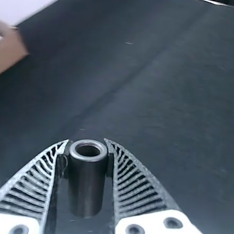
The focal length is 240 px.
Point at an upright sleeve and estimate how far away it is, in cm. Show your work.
Location: (86, 182)
Endpoints: (86, 218), (89, 140)
Apparent size = sqrt((89 - 86)^2 + (218 - 140)^2) = 78 px
Physical size ≈ 4.2 cm
Distance = focal length * physical size / apparent size = 240 * 4.2 / 78 = 12.9 cm
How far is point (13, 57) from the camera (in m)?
0.417
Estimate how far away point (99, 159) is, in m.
0.117
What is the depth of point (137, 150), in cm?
27.0
